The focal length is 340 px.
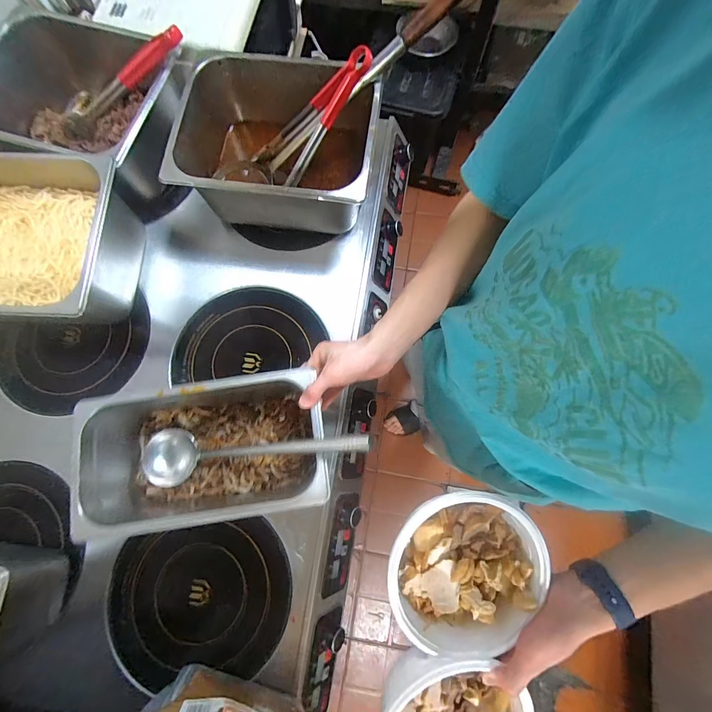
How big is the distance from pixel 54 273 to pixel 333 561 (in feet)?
2.140

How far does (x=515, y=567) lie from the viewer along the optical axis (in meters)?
0.372

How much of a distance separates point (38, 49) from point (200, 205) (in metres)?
0.408

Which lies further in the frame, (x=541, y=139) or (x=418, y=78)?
(x=418, y=78)

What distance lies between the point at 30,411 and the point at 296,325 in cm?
49.2

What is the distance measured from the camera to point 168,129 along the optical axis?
0.634m

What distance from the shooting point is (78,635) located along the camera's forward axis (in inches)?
21.44

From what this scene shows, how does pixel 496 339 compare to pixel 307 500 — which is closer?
pixel 496 339

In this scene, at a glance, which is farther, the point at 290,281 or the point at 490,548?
the point at 290,281

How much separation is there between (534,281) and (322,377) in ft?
0.825

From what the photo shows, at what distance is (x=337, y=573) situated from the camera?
561 millimetres

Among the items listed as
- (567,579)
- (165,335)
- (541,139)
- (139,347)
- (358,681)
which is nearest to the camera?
(541,139)

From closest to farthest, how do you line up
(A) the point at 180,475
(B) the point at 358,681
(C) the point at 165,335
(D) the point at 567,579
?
(D) the point at 567,579 → (A) the point at 180,475 → (C) the point at 165,335 → (B) the point at 358,681

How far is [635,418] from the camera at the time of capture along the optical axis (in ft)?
0.742

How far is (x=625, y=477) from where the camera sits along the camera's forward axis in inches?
9.64

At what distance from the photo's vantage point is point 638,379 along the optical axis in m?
0.222

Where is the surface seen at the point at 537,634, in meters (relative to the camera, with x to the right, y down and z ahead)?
(0.183, 0.280, 0.343)

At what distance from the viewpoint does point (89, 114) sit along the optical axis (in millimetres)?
647

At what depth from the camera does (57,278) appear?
21.89 inches

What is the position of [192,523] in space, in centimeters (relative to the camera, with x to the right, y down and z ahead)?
(-19.7, 20.2, 41.3)

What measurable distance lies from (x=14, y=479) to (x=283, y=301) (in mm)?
550

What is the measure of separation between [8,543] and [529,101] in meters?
0.907

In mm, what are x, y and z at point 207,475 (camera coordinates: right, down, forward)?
(-231, 185, 531)
